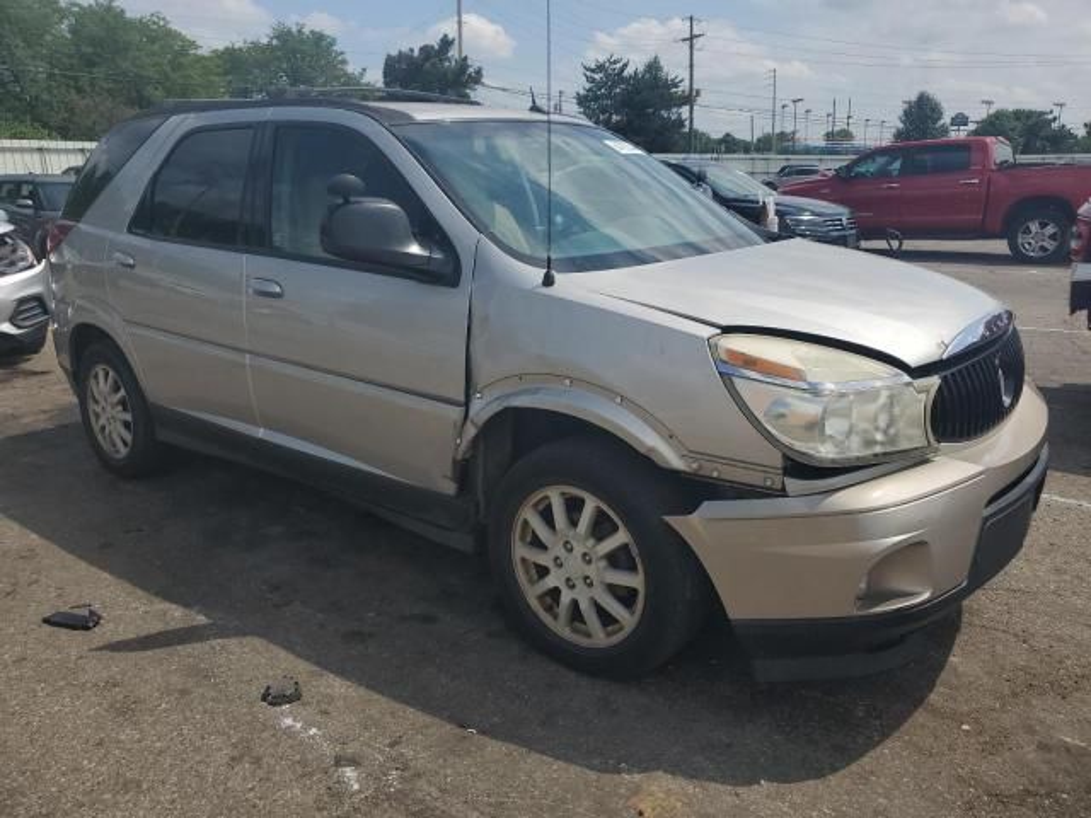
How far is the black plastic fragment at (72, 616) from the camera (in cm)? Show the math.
Opposite edges: (42, 617), (103, 617)
Actual size ≈ 22.9 cm
Size in pixels = 103 - 42 = 61 px
Focal length ≈ 1000 px
Depth = focal length * actual size / size in pixels = 1000 * 22.9 / 61 = 375.4 cm
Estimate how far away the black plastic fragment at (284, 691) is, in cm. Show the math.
Opposite edges: (260, 698), (302, 689)
Actual size ≈ 13.7 cm
Size in pixels = sqrt((302 - 260)^2 + (698 - 689)^2) = 43 px
Depth = focal length * actual size / size in pixels = 1000 * 13.7 / 43 = 318.6 cm
